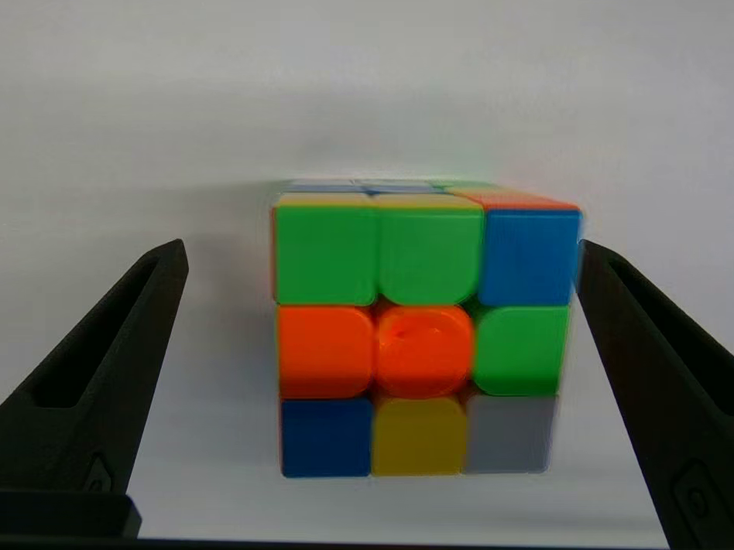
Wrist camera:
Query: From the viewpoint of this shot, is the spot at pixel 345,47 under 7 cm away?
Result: no
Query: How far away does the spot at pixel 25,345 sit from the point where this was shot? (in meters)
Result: about 0.157 m
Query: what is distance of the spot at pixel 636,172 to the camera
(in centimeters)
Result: about 16.7 cm
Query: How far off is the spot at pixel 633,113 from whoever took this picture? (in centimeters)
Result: about 16.3 cm
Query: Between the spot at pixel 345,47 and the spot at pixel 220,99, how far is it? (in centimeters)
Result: about 4.0 cm
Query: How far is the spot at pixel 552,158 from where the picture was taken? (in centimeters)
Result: about 16.2 cm
